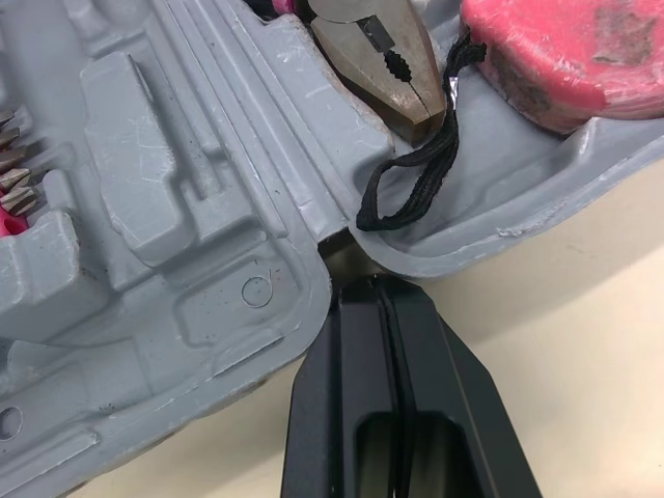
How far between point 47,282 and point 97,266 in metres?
0.01

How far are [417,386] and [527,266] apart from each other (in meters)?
0.05

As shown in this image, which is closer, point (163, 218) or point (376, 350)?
point (376, 350)

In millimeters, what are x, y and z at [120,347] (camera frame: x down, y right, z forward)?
(25, -54, 103)

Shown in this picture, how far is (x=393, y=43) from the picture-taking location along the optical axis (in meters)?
0.10

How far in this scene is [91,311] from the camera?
104 mm

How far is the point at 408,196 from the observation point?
0.10 metres

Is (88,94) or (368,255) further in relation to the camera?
(88,94)

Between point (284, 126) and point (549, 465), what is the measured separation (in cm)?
9.8

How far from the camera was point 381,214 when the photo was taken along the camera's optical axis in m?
0.10

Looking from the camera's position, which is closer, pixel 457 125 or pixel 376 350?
pixel 376 350

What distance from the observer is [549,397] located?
0.09 metres

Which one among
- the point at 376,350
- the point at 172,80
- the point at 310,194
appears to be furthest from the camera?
the point at 172,80

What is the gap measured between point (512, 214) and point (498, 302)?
0.03 metres

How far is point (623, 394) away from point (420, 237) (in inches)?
2.23

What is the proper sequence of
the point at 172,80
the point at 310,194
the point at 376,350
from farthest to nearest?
the point at 172,80, the point at 310,194, the point at 376,350

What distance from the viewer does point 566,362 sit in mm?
94

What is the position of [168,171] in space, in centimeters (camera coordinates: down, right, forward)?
(-2.0, -4.2, 10.3)

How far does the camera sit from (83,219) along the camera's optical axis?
11.0 cm

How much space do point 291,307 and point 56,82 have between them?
0.362 ft

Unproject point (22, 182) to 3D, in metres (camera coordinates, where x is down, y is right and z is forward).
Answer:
(-0.019, -0.089, 0.115)

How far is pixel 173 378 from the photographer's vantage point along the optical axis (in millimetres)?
98

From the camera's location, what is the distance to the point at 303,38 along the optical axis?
0.363 feet
